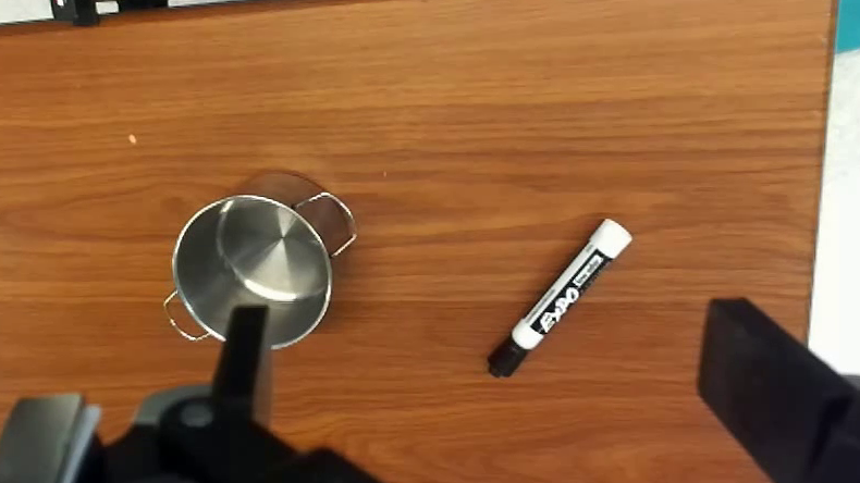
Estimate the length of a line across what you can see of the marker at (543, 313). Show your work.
True size ~ 12.5 cm
Edge pixels: (491, 372), (622, 226)
Apparent size = sqrt((622 - 491)**2 + (372 - 226)**2) = 196 px
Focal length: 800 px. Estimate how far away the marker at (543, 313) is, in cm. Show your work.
Distance = focal length * true size / apparent size = 800 * 12.5 / 196 = 51.0 cm
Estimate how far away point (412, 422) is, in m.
0.55
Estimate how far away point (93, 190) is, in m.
0.54
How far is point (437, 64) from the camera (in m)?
0.47
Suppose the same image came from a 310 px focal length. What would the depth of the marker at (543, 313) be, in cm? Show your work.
Distance = focal length * true size / apparent size = 310 * 12.5 / 196 = 19.8 cm
